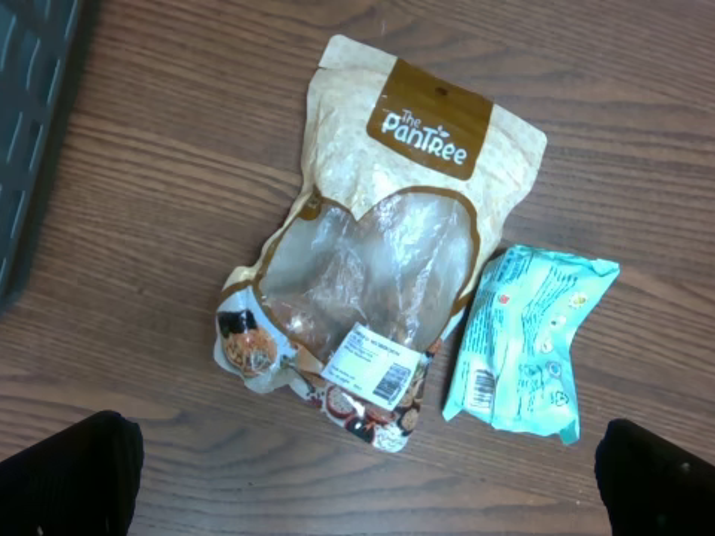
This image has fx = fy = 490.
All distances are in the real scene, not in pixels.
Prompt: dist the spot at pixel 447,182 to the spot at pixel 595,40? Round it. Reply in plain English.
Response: Estimated: 16cm.

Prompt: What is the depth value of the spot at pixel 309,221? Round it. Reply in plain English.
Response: Around 28cm.

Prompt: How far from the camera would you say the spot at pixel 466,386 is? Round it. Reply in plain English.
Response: 30cm from the camera.

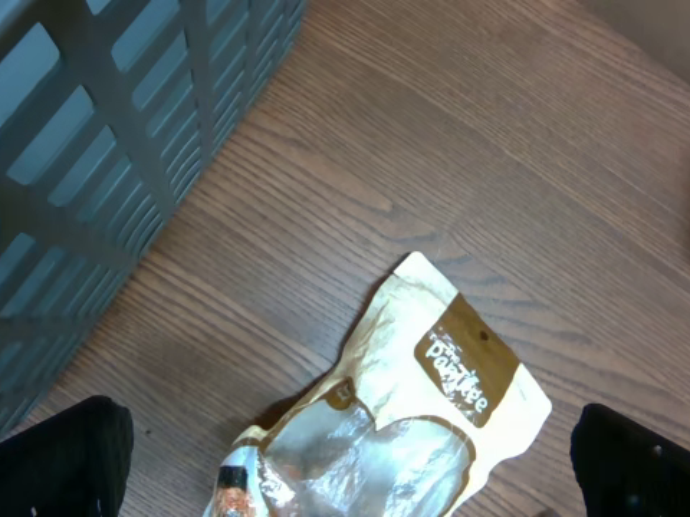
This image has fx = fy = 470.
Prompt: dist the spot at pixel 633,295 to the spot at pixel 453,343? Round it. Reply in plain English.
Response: Estimated: 17cm.

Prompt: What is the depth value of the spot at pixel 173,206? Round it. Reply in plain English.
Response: Around 26cm.

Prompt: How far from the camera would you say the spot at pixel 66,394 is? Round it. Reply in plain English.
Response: 29cm from the camera.

